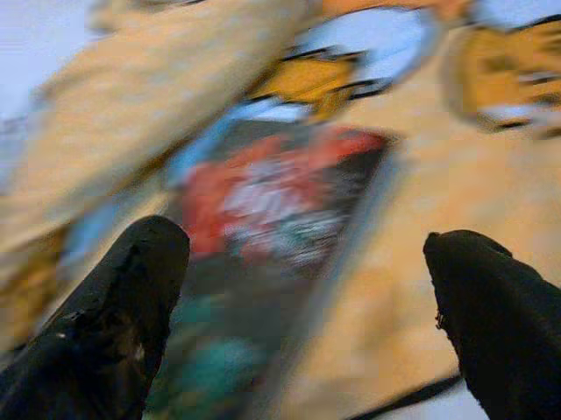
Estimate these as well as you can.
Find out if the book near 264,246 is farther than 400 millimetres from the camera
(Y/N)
N
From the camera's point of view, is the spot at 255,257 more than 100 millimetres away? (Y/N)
Y
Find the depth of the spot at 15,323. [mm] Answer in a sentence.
The spot at 15,323 sits 238 millimetres from the camera.
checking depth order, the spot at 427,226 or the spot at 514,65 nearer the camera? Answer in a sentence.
Depth-wise, of the spot at 427,226 and the spot at 514,65, the nearer is the spot at 427,226.
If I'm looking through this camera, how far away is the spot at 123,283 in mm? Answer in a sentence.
Along the camera's viewing axis, the spot at 123,283 is 66 millimetres out.
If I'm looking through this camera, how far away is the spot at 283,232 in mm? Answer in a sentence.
Measured from the camera, the spot at 283,232 is 199 millimetres away.
